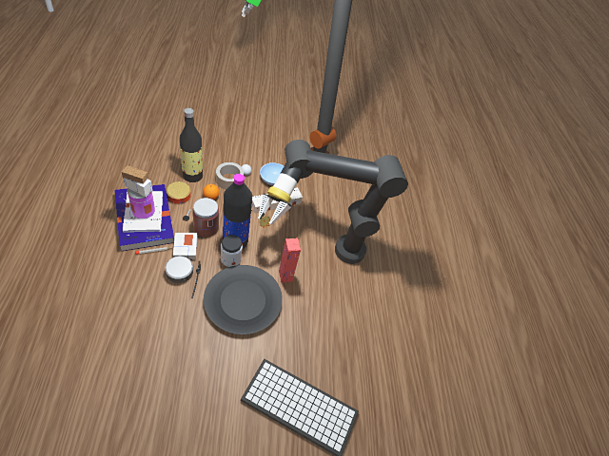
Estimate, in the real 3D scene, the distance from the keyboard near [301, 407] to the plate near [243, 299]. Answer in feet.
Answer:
1.2 ft
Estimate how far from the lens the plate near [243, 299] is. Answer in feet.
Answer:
4.4 ft
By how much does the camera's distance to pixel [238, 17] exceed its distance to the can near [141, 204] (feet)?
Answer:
3.6 ft
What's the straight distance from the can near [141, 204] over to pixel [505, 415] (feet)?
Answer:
4.2 ft
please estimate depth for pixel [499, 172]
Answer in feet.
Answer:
6.4 ft
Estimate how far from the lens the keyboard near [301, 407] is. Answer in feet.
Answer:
3.8 ft
